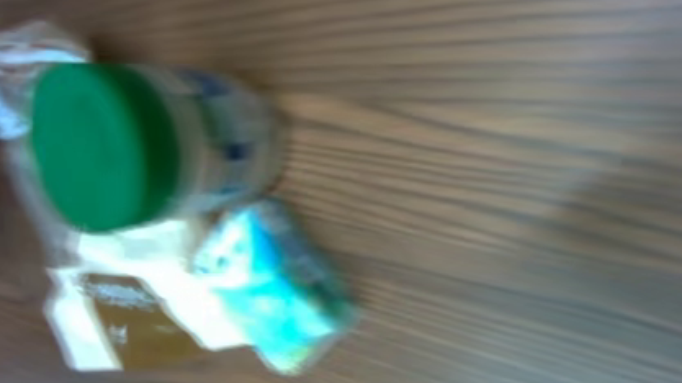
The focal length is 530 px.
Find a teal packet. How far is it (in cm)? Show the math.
Pixel: (265, 270)
Edges: (222, 218), (325, 349)
Size in pixels = sqrt((325 - 222)**2 + (349 - 218)**2) = 167 px
True size ~ 8.1 cm
Depth = focal length * true size / size in pixels = 530 * 8.1 / 167 = 25.7 cm
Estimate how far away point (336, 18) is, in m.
0.231
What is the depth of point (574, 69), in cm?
19.5
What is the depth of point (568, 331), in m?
0.221
